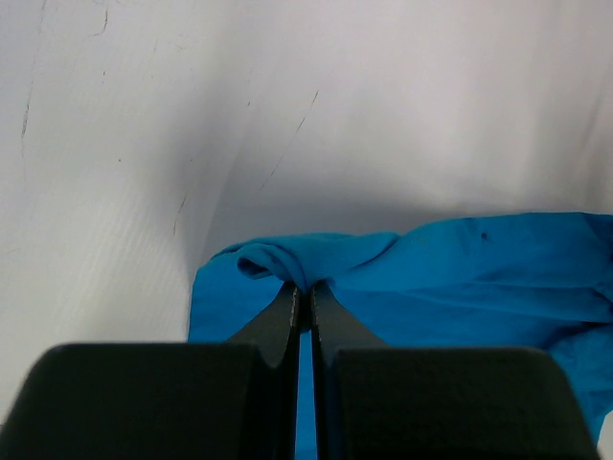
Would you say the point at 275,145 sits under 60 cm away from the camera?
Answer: yes
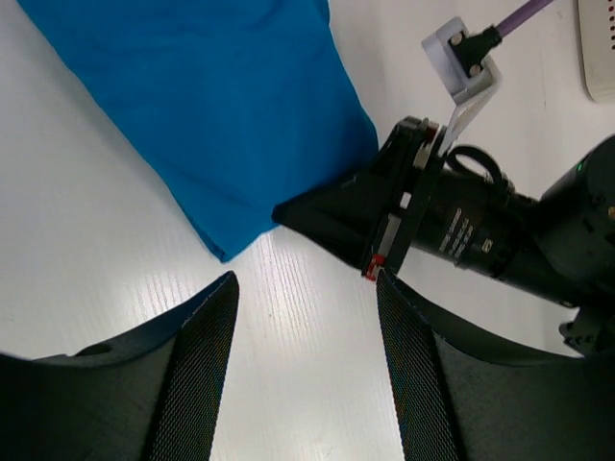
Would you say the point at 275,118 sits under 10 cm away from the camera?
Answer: no
